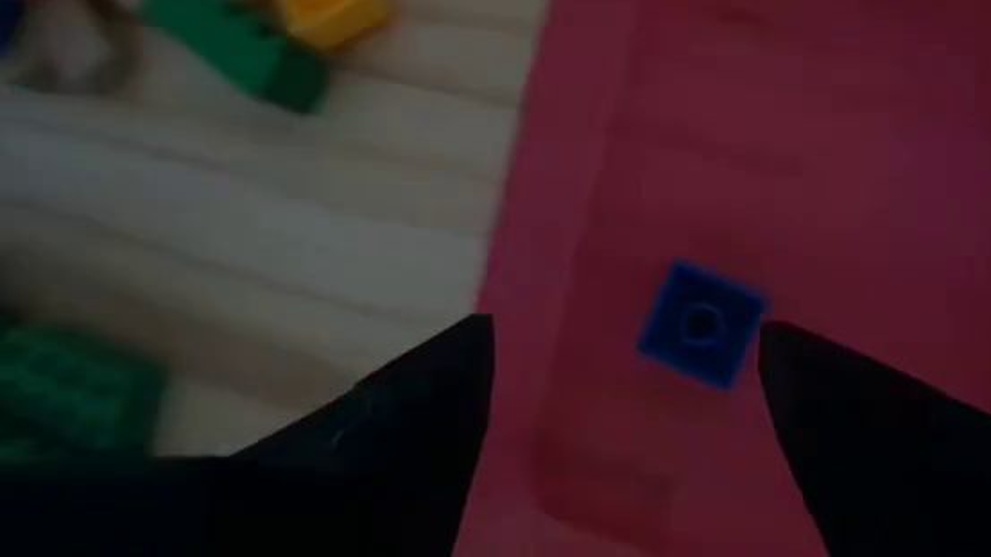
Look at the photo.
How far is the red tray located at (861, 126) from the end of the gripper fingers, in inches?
About 5.5 inches
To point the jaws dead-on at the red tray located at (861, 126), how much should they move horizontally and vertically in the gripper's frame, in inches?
Right 3.4 inches, up 0.8 inches
